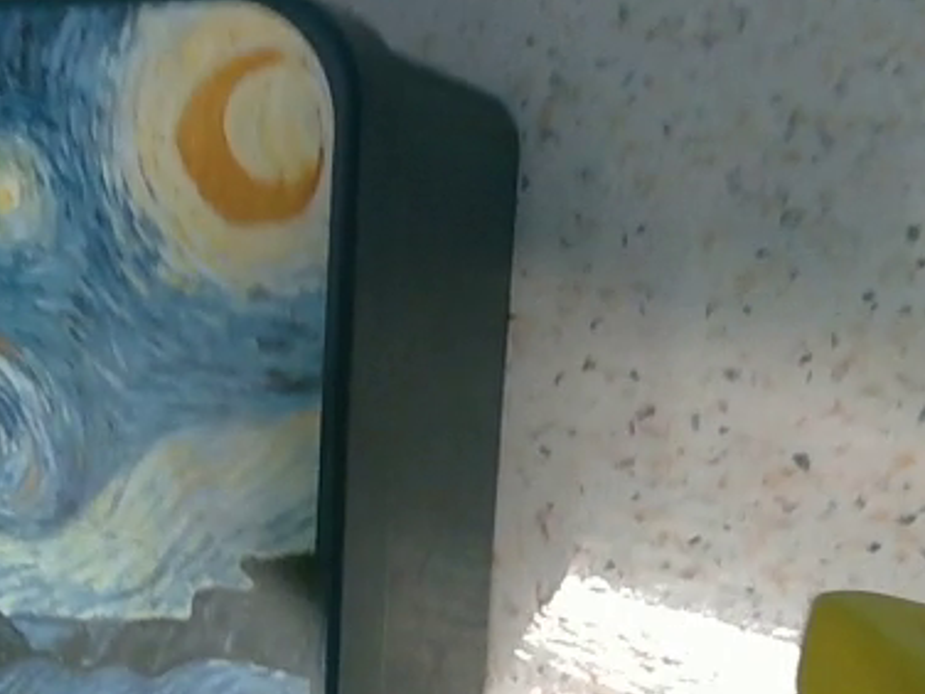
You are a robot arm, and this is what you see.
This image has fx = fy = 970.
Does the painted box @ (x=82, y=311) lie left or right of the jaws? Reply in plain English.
Left, that's it.

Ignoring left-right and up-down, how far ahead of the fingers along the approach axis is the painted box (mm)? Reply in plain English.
39 mm along the approach axis.

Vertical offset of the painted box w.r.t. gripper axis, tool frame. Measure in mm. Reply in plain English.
Around 16 mm up, I think.

